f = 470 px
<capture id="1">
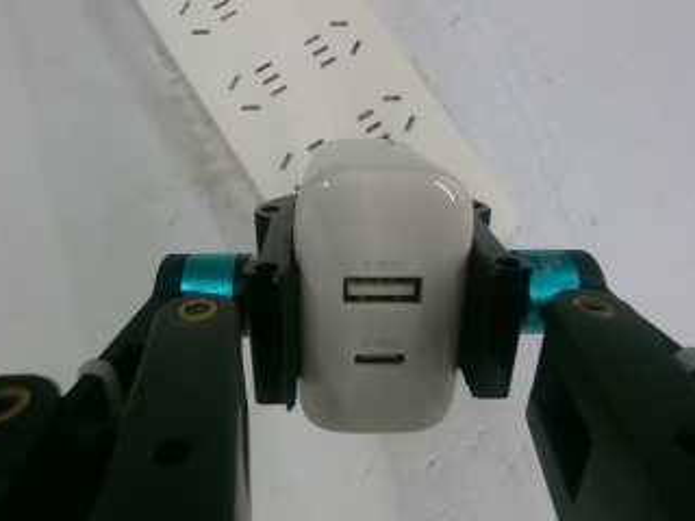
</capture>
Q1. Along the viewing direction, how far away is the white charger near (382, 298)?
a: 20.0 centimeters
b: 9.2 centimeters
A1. b

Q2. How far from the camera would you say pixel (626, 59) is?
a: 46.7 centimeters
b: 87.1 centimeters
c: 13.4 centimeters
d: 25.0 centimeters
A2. d

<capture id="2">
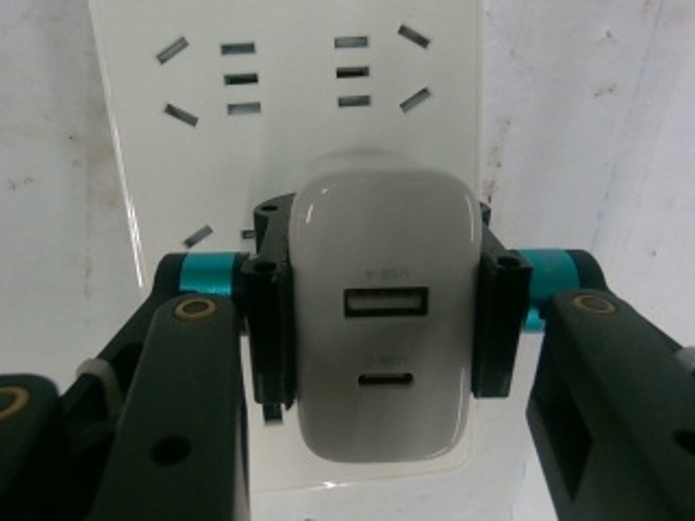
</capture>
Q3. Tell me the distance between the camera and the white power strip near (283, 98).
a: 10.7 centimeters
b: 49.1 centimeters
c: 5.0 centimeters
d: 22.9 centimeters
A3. a

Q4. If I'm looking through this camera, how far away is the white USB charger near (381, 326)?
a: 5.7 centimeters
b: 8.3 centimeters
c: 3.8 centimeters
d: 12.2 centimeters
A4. b

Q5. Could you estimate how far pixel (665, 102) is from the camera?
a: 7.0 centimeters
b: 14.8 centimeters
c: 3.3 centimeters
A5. b

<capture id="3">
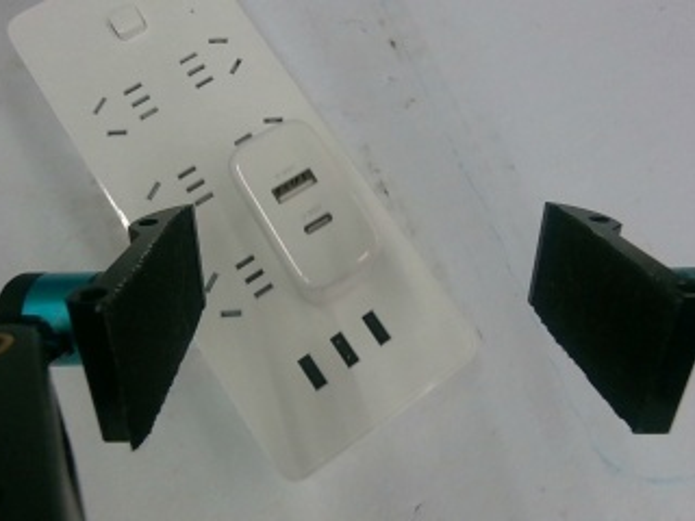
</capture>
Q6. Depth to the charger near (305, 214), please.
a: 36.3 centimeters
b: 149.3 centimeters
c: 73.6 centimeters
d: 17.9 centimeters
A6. d

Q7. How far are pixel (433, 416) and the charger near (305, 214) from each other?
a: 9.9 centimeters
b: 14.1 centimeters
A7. a

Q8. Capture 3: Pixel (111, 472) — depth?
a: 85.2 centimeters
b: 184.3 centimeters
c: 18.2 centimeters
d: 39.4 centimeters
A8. c

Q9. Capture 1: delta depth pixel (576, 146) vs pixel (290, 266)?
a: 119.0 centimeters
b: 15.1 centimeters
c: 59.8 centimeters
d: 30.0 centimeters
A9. b

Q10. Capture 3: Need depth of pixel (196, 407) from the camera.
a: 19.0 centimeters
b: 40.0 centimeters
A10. a

